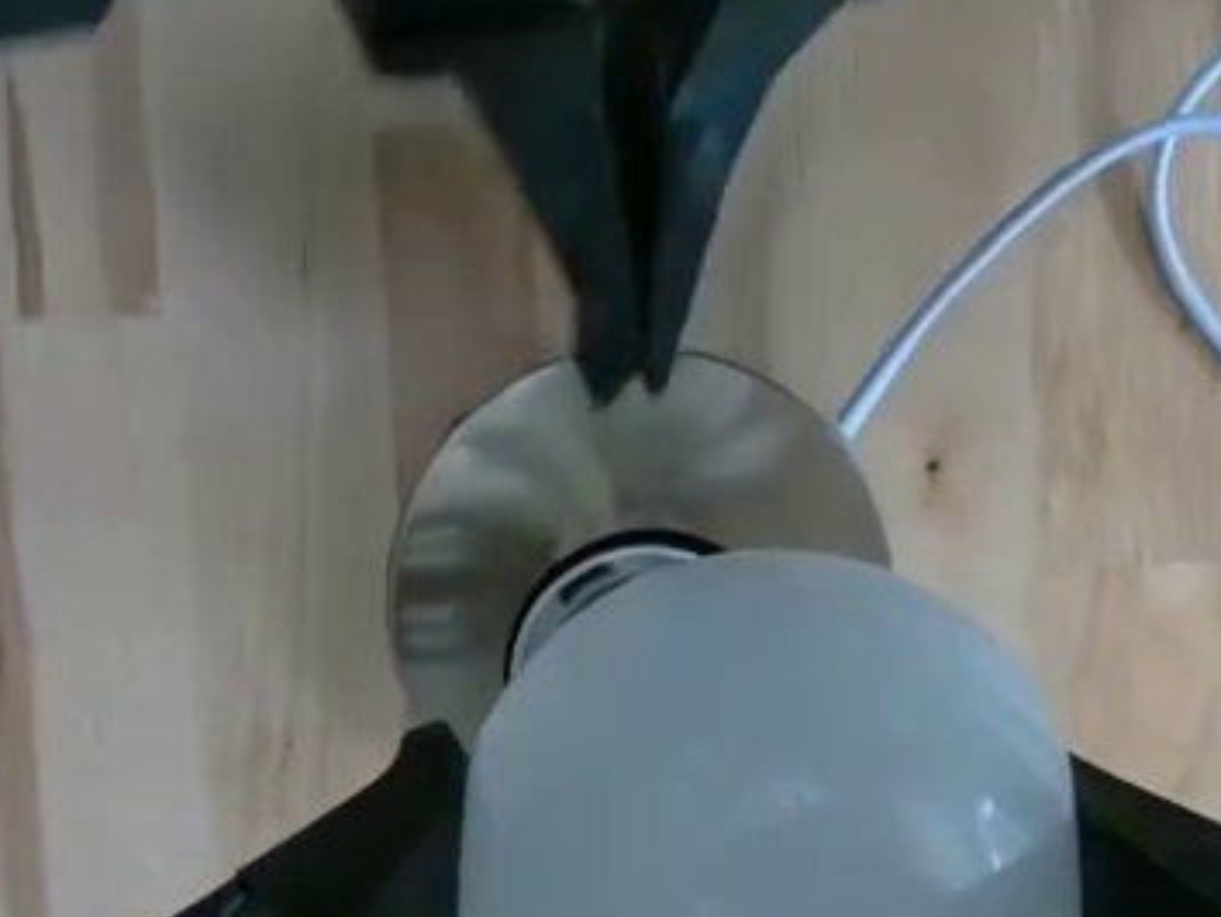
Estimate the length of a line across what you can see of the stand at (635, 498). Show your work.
Real size ≈ 9.4 cm
Endpoints: (388, 603), (823, 419)
Size in pixels = √((823 − 388)² + (603 − 419)²) = 472 px
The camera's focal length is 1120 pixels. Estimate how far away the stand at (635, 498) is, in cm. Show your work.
Distance = focal length × real size ÷ size in pixels = 1120 × 9.4 ÷ 472 = 22.3 cm
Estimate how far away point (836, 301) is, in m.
0.224
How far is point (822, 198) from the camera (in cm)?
22.0
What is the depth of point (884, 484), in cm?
23.0
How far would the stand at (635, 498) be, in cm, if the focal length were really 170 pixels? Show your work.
Distance = focal length × real size ÷ size in pixels = 170 × 9.4 ÷ 472 = 3.4 cm
